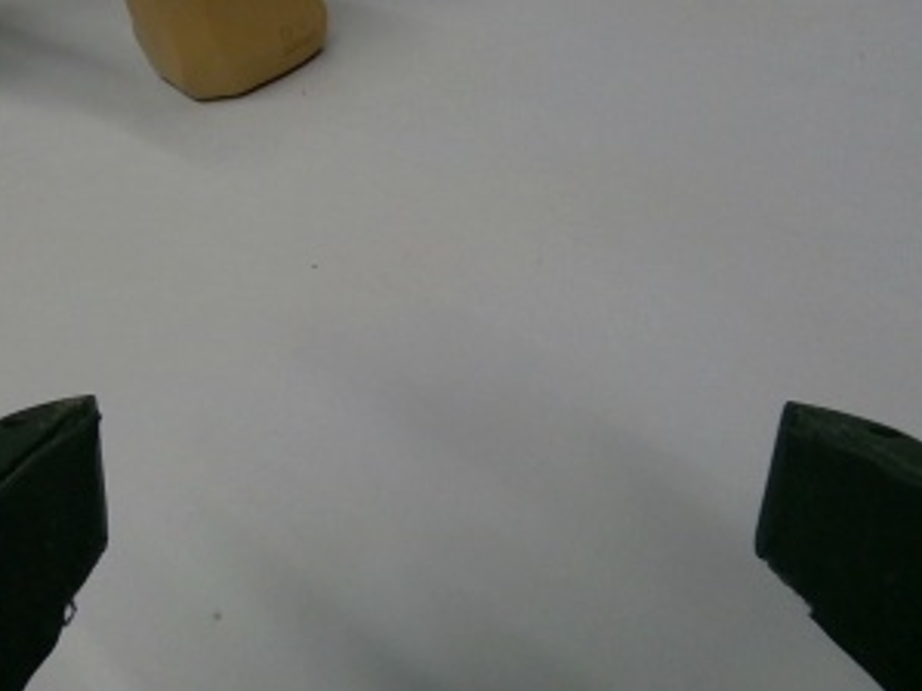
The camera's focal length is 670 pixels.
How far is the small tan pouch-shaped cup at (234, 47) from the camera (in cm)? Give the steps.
True size ~ 7.6 cm
Edge pixels: (143, 47), (319, 47)
Size in the image = 319 - 143 = 176 px
Distance from the camera = focal length * true size / size in the image = 670 * 7.6 / 176 = 28.9 cm
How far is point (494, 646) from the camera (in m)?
0.135
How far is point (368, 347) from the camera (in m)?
0.190
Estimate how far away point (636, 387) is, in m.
0.167
